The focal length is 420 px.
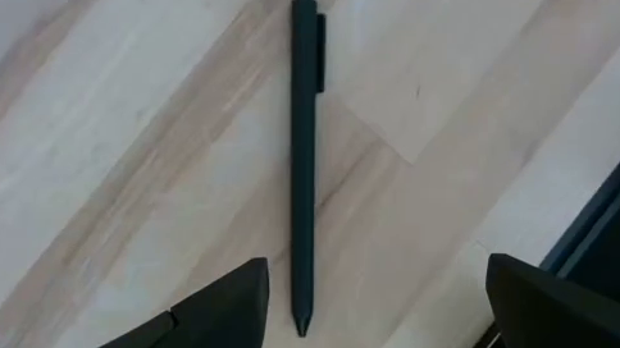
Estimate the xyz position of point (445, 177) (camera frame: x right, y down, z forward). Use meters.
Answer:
(0.059, 0.001, 0.177)

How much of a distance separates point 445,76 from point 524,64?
0.129ft

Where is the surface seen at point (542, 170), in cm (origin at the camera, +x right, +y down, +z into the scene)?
(10.9, -0.2, 18.7)

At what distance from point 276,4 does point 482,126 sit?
0.099 metres

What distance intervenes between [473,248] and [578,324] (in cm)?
12.0

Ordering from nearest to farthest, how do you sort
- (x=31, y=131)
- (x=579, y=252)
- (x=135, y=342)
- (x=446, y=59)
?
(x=135, y=342), (x=31, y=131), (x=446, y=59), (x=579, y=252)

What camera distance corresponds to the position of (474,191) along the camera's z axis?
0.593ft

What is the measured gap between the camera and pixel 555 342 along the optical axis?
0.074m

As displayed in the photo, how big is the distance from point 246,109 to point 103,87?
48 millimetres

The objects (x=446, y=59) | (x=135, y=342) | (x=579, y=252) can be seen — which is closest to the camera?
(x=135, y=342)

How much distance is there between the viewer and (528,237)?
0.190 metres

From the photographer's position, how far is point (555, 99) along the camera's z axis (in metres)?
0.184

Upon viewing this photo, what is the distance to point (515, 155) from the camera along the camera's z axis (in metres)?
0.183

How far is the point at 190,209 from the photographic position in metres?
0.157

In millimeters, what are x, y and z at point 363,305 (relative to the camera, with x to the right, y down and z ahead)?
(23, 57, 177)

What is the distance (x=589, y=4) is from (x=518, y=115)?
6.0 cm

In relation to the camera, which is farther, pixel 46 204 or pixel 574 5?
pixel 574 5

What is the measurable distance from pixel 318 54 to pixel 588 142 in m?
0.138

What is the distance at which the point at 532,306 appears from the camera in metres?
0.081

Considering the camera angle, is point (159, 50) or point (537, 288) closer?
point (537, 288)

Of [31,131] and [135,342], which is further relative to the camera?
[31,131]

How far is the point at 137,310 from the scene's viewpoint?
0.157 meters

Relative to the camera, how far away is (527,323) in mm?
84
